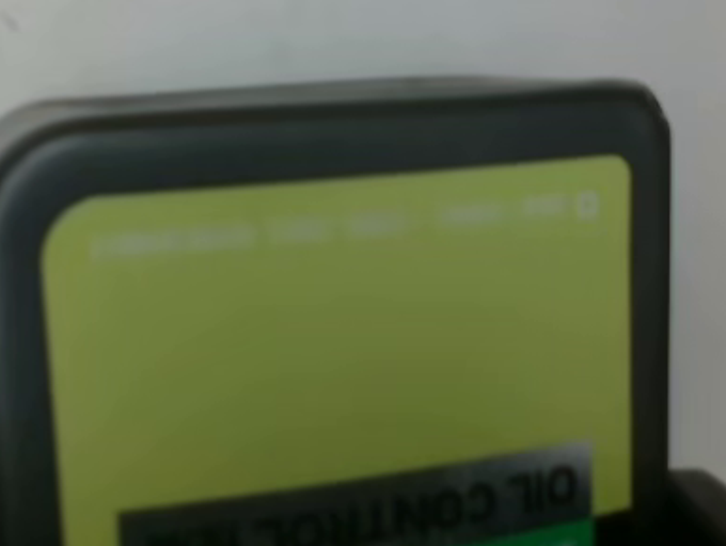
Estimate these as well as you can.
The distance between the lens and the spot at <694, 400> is 17.0 centimeters.
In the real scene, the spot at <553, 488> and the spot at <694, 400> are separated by 7.2 centimeters, point to point.
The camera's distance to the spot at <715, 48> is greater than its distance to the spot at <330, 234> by 6.4 centimeters.
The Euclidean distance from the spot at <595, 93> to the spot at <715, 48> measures 6.3 centimeters.
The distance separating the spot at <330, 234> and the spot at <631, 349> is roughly 3.1 centimeters.
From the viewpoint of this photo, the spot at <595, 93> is 10.1 centimeters away.
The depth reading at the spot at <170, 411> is 9.1 centimeters.
